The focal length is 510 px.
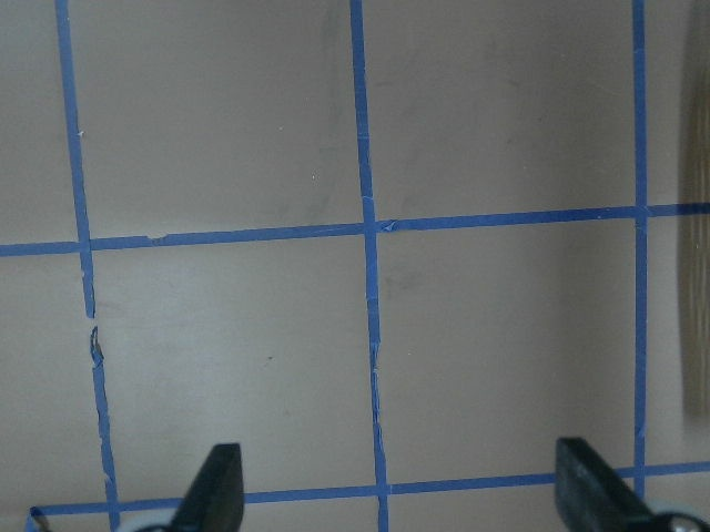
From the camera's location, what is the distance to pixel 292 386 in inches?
17.92

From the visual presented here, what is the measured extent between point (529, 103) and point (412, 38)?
113 millimetres

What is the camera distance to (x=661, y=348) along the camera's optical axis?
46.0 cm

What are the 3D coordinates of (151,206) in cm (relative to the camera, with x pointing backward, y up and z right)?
(-43.5, 4.7, -17.8)

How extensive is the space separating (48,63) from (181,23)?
11.5 cm

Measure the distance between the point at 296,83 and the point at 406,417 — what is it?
30.5cm

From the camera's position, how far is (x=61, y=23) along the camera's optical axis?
16.37 inches

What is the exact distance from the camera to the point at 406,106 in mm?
431

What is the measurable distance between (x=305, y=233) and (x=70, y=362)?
235mm

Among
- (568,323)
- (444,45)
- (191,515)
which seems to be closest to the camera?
(191,515)

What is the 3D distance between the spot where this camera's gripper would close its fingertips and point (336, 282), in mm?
292

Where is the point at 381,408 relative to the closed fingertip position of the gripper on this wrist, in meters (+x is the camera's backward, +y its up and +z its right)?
(-0.300, -0.071, 0.007)

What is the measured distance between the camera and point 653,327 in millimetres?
457

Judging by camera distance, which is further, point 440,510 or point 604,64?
point 440,510

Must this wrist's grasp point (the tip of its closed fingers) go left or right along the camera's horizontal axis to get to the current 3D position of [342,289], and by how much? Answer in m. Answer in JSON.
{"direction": "left", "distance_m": 0.028}

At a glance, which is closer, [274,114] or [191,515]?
[191,515]

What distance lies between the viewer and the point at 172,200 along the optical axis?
43.5 centimetres

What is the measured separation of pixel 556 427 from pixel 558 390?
0.113 feet

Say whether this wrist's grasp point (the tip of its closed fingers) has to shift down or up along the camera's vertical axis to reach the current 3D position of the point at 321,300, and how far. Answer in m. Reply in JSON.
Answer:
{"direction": "up", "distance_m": 0.027}

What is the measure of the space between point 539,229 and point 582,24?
174 mm

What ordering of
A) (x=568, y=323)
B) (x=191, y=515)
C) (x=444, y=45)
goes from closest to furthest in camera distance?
(x=191, y=515) → (x=444, y=45) → (x=568, y=323)

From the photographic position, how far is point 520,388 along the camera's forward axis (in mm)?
461

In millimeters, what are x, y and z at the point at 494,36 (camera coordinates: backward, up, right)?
(-426, 189, 110)

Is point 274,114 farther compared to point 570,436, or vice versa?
point 570,436

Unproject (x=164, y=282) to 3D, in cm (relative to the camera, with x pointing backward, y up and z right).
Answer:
(-44.2, -1.7, -17.0)

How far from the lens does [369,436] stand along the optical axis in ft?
1.52

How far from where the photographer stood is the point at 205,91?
42.6 cm
